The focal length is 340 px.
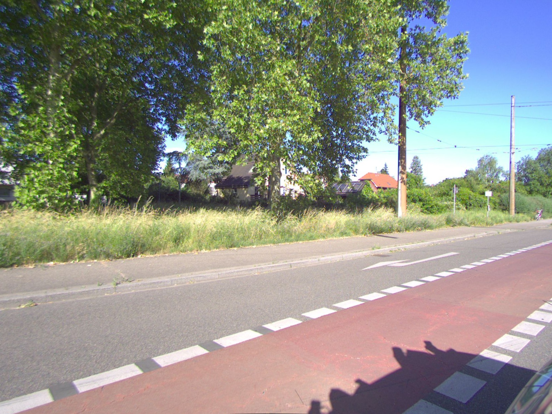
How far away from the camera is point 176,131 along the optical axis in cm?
2698

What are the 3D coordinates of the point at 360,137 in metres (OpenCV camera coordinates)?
(4.16, -3.29, 16.90)

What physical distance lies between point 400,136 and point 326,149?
443 centimetres

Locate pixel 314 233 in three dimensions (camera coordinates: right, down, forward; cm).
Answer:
(138, 92, 1242)

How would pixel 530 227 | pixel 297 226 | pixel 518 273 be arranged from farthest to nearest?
1. pixel 530 227
2. pixel 297 226
3. pixel 518 273

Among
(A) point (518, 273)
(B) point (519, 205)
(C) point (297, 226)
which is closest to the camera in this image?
(A) point (518, 273)

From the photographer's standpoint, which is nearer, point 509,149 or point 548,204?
point 509,149

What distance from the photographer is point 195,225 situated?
9.74 metres

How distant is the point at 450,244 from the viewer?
12.9 metres

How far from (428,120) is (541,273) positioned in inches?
407

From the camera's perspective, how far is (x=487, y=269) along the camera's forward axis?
789cm

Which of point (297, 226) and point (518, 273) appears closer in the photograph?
point (518, 273)

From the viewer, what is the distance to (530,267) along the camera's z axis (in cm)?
811

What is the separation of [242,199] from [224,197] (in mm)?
2793

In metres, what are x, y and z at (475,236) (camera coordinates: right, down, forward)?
(9.40, 1.32, 16.25)

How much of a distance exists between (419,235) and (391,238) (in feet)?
7.23

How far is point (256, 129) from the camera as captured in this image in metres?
11.0

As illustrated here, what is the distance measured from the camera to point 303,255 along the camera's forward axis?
29.9 ft

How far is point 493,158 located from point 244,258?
245ft

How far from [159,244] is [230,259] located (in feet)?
6.77

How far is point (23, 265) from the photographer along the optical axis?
709 centimetres

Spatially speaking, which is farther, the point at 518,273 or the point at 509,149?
the point at 509,149

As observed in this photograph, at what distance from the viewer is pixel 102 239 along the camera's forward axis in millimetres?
8370
